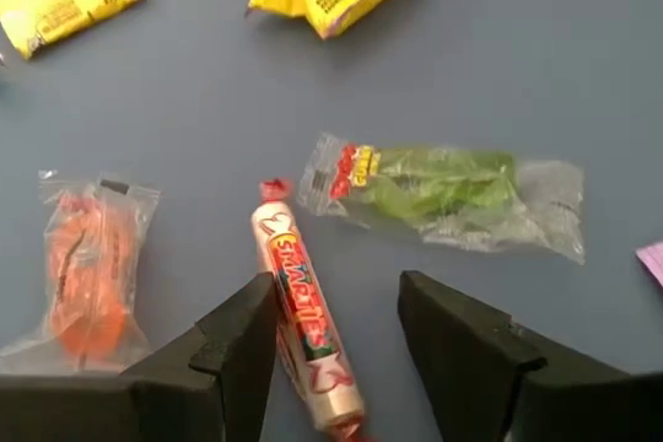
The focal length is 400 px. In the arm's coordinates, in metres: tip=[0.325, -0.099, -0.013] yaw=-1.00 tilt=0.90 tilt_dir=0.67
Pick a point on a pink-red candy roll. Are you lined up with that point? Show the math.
Pink-red candy roll: pixel (302, 312)
Spot straight below the gripper: (336, 296)
Error right in the image ≈ -0.008 m
Error up in the image ≈ -0.007 m
Image right, in the arm's axes = (cos(yaw), sin(yaw)) = (cos(-1.00), sin(-1.00)) = (0.540, -0.841)
Image up, in the arm's axes = (-sin(yaw), cos(yaw)) = (0.841, 0.540)
Move = error right × image right + error up × image up = -0.008 × (0.540, -0.841) + (-0.007) × (0.841, 0.540) = (-0.010, 0.003) m
New position = tip + move = (0.325, -0.099) + (-0.010, 0.003) = (0.315, -0.096) m
Length of the move = √((-0.010)² + 0.003²) = 0.010 m
Lined up (within 0.02 m)? 0.010 < 0.02, so yes
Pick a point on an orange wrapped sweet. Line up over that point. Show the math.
Orange wrapped sweet: pixel (85, 267)
Spot straight below the gripper: (336, 296)
Error right in the image ≈ -0.070 m
Error up in the image ≈ 0.007 m
Image right, in the arm's axes = (cos(yaw), sin(yaw)) = (cos(-1.00), sin(-1.00)) = (0.540, -0.841)
Image up, in the arm's axes = (-sin(yaw), cos(yaw)) = (0.841, 0.540)
Move = error right × image right + error up × image up = -0.070 × (0.540, -0.841) + 0.007 × (0.841, 0.540) = (-0.032, 0.063) m
New position = tip + move = (0.325, -0.099) + (-0.032, 0.063) = (0.293, -0.036) m
Length of the move = √((-0.032)² + 0.063²) = 0.071 m
Lined up to begin with (within 0.02 m)? 0.071 ≥ 0.02, so no
